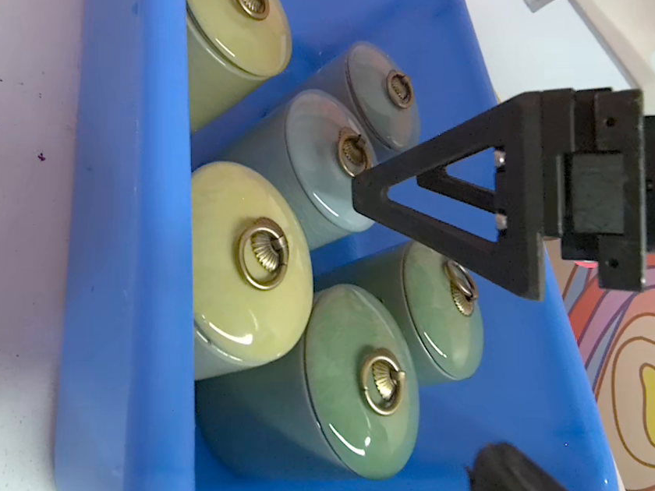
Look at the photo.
- Work out how far the spot at (279,354) is from the camera's viewpoint. Answer in cm. A rough figure will do. Answer in JSON.
- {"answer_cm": 22}
- Work out how far the spot at (529,412) is from the camera's viewpoint. Answer in cm. A rough figure will do. Answer in JSON.
- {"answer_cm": 37}
- Work out how far the spot at (302,250) is from the camera's viewpoint. Answer in cm. A rough figure will do. Answer in JSON.
- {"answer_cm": 24}
- Work out how far the spot at (307,362) is from the camera's viewpoint. Answer in cm. A rough figure will do. Answer in JSON.
- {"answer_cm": 23}
- Work out how far the spot at (6,7) is from the camera's viewpoint. Answer in cm. A rough figure will do. Answer in JSON.
- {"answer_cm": 25}
- Work out how far the spot at (13,51) is from the camera's viewpoint. Answer in cm. A rough figure will do. Answer in JSON.
- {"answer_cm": 25}
- What's the camera's distance to the spot at (362,345)? Answer in cm. A rough figure will do. Answer in JSON.
- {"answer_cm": 25}
